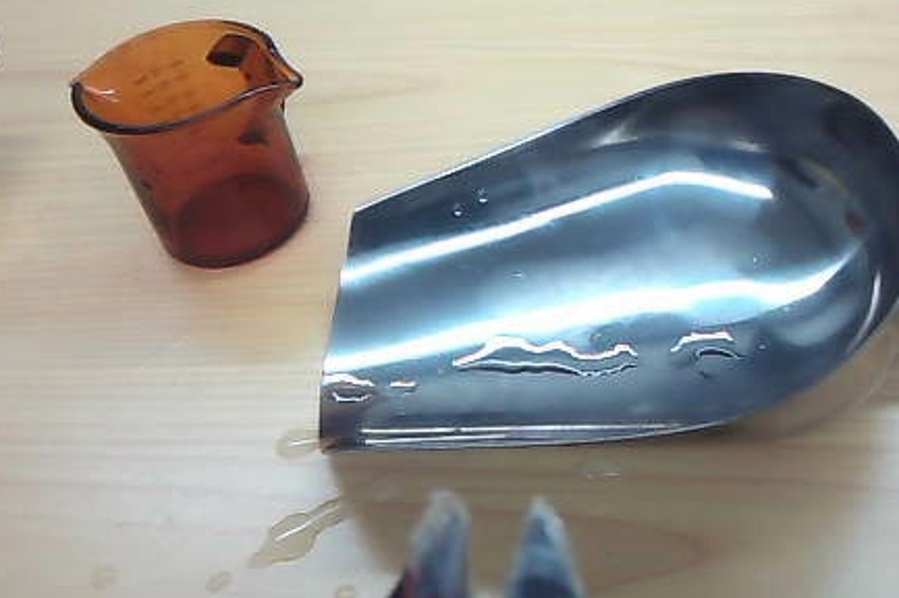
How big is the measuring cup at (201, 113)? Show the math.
Physical size ≈ 8.0 cm
Opposite edges: (147, 31), (284, 240)
Size in pixels = √((284 − 147)² + (240 − 31)²) = 250 px
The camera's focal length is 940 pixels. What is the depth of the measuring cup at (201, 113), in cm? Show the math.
Distance from the camera = focal length × physical size ÷ size in pixels = 940 × 8.0 ÷ 250 = 30.1 cm
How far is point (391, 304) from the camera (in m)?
0.274
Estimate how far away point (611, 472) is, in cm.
24.7
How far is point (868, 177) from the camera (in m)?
0.252
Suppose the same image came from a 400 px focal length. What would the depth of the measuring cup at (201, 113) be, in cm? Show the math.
Distance from the camera = focal length × physical size ÷ size in pixels = 400 × 8.0 ÷ 250 = 12.8 cm
